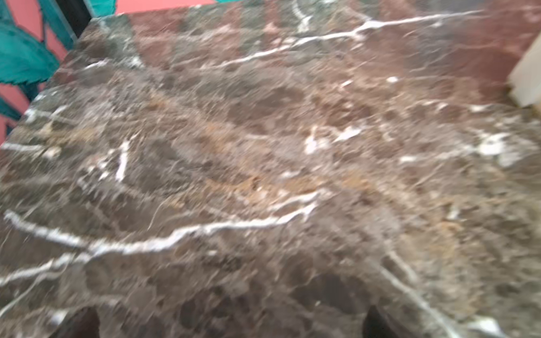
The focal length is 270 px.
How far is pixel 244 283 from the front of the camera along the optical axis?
15.3 centimetres

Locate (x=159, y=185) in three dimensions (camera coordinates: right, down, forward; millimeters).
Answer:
(-84, 11, 191)

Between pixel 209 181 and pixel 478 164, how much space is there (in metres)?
0.176

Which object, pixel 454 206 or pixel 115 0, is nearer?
pixel 454 206

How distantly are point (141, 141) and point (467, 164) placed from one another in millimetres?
236

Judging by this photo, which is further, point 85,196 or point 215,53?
point 215,53

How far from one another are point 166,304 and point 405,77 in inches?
9.68

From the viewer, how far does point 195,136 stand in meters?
0.217

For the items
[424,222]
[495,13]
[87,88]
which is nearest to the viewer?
[424,222]

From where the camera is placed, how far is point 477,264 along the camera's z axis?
0.530ft

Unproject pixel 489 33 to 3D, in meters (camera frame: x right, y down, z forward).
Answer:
(0.194, -0.116, 0.280)

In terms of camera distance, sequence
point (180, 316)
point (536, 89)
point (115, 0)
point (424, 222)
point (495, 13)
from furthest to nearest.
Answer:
point (115, 0)
point (495, 13)
point (536, 89)
point (424, 222)
point (180, 316)

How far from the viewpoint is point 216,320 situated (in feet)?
0.467

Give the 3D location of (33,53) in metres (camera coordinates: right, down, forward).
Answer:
(-0.308, -0.141, 0.305)

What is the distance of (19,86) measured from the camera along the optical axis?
0.283m

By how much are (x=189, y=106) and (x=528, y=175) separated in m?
0.241

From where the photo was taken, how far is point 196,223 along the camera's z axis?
0.174m

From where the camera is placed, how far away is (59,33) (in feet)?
1.150

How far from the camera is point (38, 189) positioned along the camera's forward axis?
0.189 meters

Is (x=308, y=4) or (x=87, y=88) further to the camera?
(x=308, y=4)

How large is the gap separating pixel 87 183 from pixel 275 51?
21.1cm

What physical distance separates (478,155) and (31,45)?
18.60 inches

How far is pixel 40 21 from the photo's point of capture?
1.041ft
